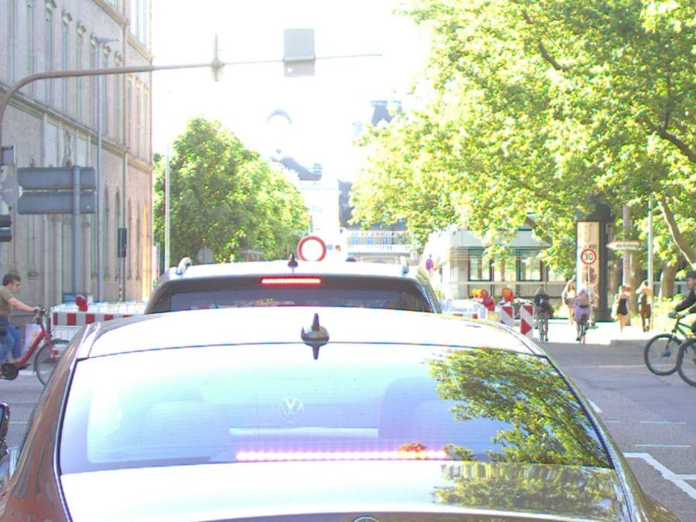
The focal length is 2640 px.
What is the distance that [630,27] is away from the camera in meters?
65.6

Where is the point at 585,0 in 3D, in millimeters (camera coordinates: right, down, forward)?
(6012, -6570, 66972)

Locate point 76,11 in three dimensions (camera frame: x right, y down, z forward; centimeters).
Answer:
(-711, -649, 6952)

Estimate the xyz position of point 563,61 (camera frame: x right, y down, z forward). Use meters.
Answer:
(5.95, -5.46, 72.75)

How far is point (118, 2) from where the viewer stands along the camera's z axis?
256 ft

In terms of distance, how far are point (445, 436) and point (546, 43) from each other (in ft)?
216

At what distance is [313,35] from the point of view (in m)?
48.1

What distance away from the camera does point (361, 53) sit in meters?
47.9

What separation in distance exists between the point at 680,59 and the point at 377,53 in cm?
1954

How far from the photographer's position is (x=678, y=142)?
70.2m

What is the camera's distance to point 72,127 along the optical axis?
225 ft

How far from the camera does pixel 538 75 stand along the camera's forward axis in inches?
2890

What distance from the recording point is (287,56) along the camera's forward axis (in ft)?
157

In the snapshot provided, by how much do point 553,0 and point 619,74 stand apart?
372 centimetres

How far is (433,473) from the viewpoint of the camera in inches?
242
